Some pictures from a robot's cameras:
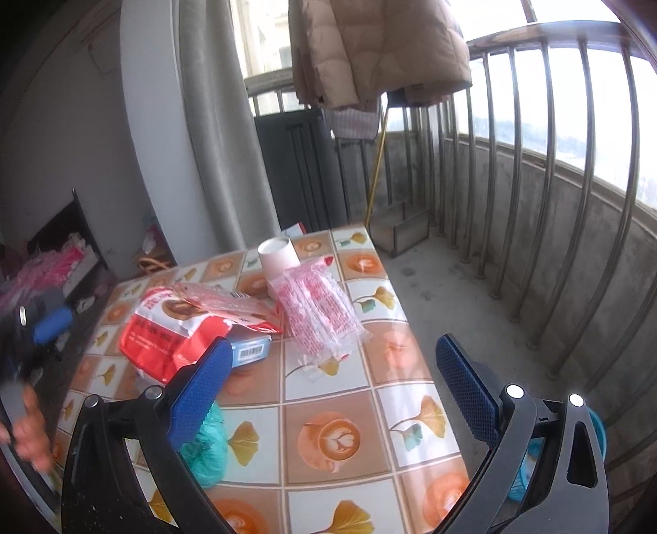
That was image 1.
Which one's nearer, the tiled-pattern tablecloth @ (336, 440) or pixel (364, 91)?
The tiled-pattern tablecloth @ (336, 440)
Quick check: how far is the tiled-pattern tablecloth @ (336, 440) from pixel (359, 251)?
~344 mm
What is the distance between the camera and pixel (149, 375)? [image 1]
~176 mm
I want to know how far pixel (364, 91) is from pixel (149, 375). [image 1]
~866 mm
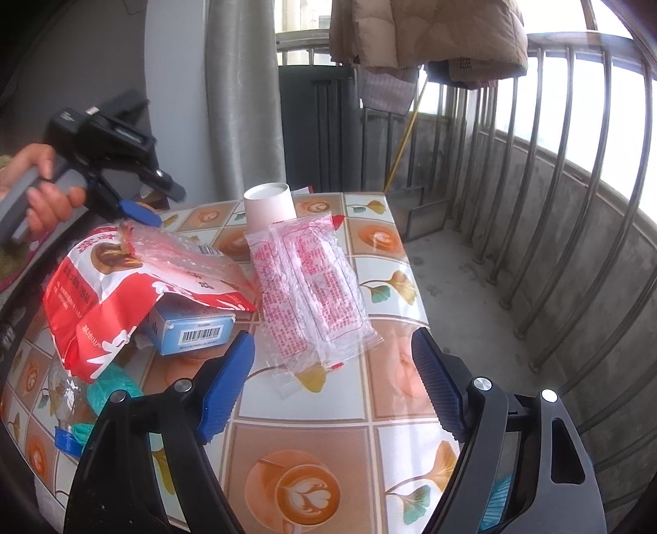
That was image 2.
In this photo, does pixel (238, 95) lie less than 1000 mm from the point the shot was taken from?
Yes
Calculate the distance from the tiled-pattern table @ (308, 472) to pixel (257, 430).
~49 mm
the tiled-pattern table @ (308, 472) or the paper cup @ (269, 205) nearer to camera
The tiled-pattern table
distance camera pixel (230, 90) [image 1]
~700 mm
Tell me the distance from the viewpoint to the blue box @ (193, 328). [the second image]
~166 mm
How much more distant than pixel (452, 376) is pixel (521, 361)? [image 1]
~545 mm
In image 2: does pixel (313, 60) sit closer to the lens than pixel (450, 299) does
No
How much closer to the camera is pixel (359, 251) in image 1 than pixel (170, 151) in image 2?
280 mm
